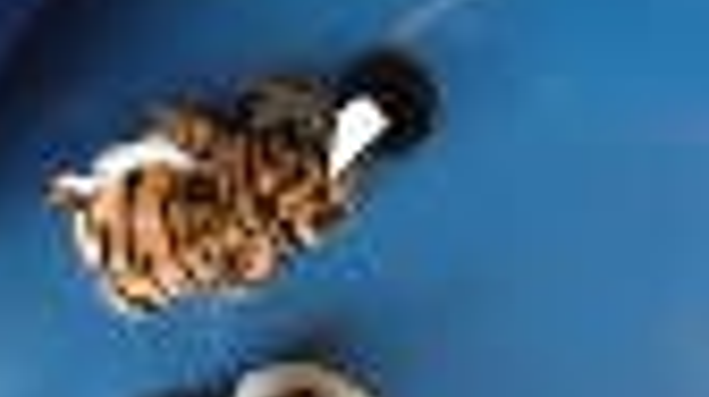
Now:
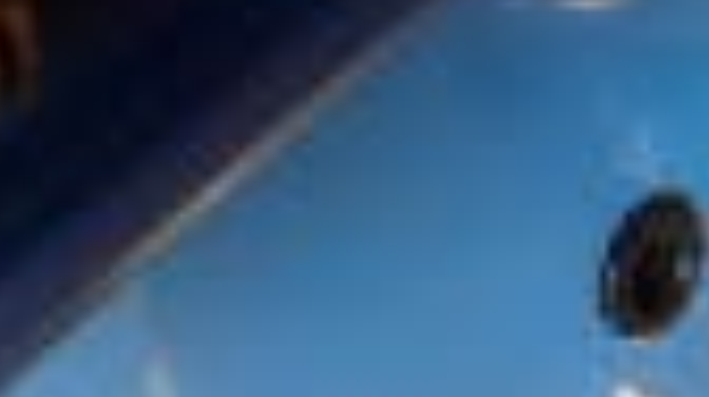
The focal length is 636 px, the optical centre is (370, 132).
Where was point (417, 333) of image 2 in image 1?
hidden
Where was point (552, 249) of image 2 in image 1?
hidden
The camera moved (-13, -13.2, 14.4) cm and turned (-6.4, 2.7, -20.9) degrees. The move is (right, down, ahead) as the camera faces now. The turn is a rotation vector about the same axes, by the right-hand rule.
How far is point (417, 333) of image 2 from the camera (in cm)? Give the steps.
Match in image 1: hidden, so can't triangulate
Estimated depth: about 23.7 cm
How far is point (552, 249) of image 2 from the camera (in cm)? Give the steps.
Match in image 1: hidden, so can't triangulate
Estimated depth: about 26.0 cm
